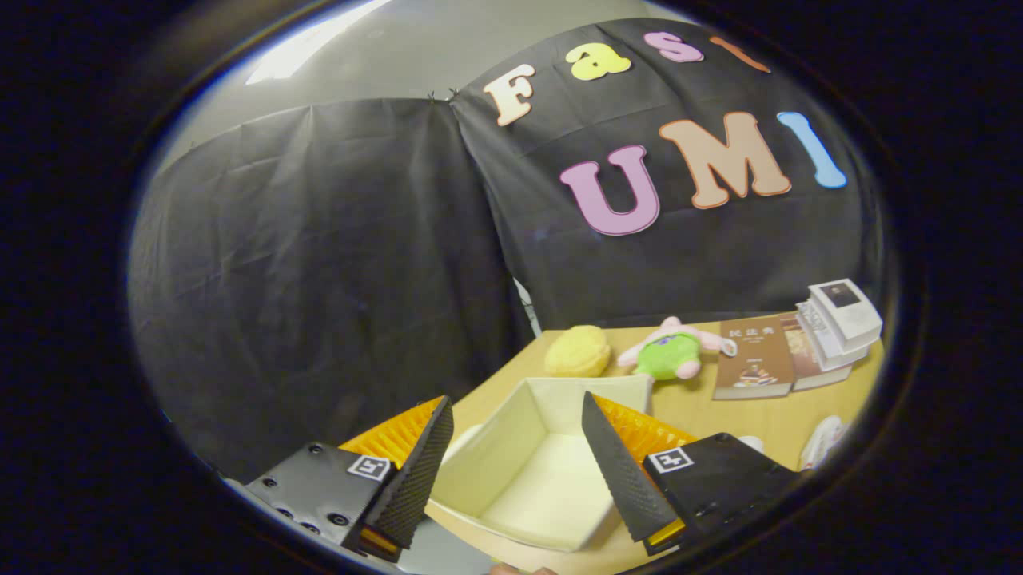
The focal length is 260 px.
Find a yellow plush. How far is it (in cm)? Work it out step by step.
Position in the image: (577, 358)
Edges: (548, 350), (610, 350)
Span in the image = 610 - 548 = 62 px
Physical span ≈ 14.7 cm
Distance = focal length × physical span / span in the image = 260 × 14.7 / 62 = 61.6 cm
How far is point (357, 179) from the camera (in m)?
0.619
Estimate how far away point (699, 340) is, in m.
0.400
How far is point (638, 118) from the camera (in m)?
0.566
